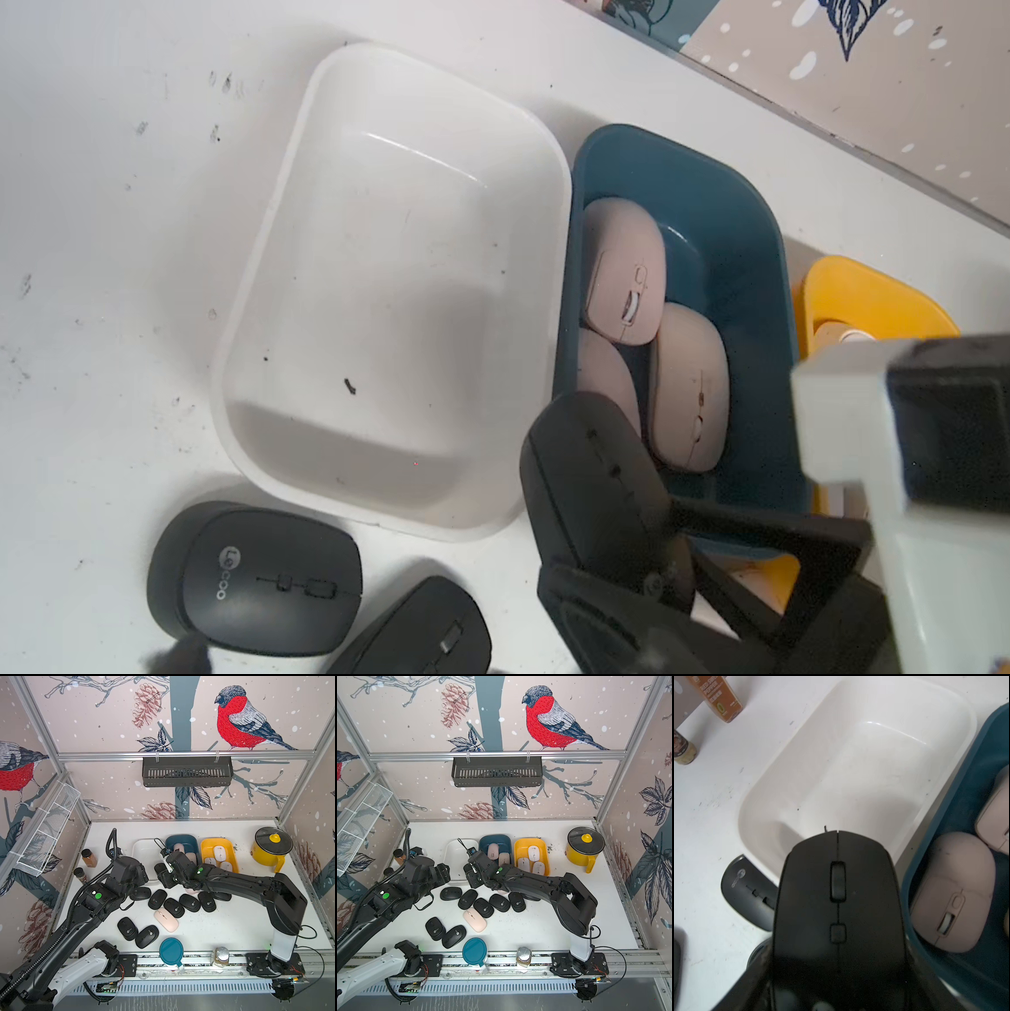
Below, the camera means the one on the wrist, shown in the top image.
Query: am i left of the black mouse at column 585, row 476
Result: yes
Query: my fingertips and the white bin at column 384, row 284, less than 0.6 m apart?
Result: yes
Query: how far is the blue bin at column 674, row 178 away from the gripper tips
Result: 0.397 m
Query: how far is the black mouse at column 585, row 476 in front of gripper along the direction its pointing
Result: 0.102 m
